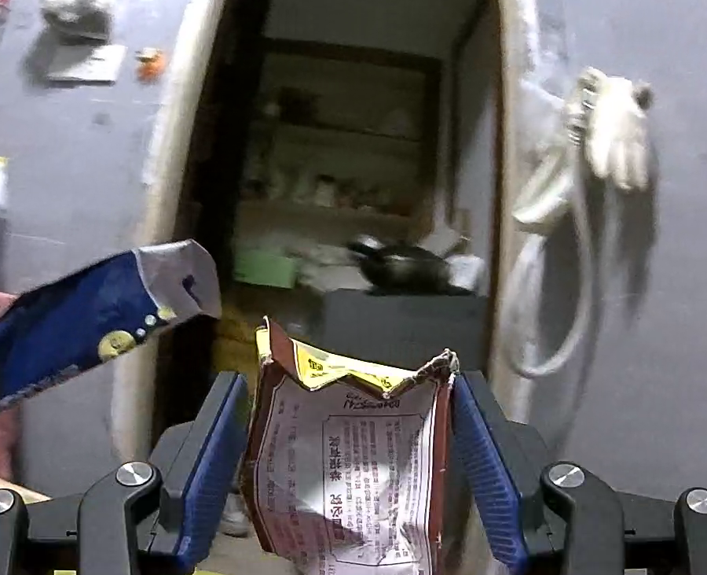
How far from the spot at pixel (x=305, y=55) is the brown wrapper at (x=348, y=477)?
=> 95.7in
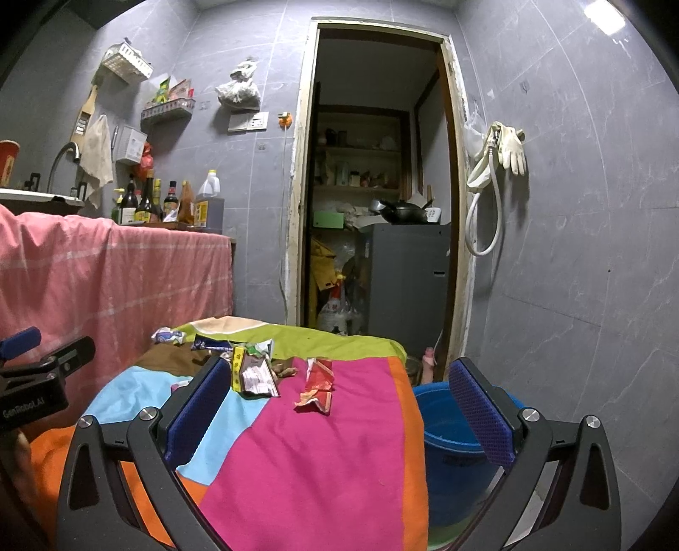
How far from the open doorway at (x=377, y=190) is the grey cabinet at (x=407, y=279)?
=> 45.4in
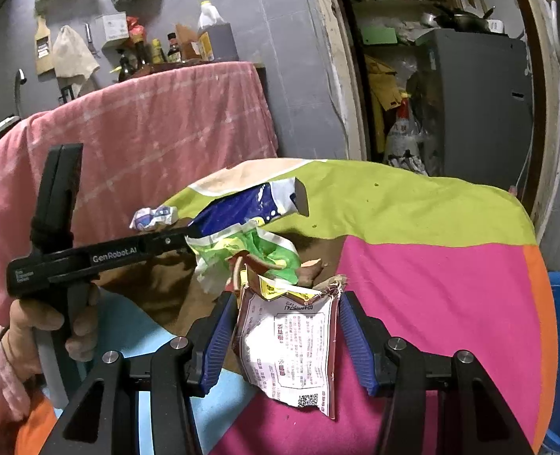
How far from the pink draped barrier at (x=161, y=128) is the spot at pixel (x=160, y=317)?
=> 12.7in
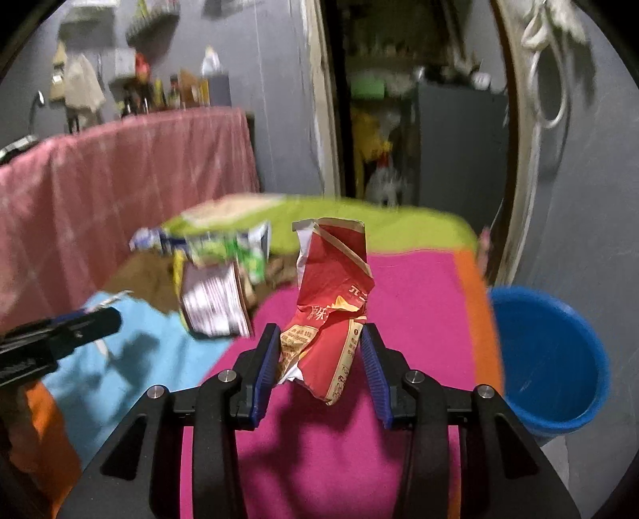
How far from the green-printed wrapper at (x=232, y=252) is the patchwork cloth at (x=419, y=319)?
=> 7.4in
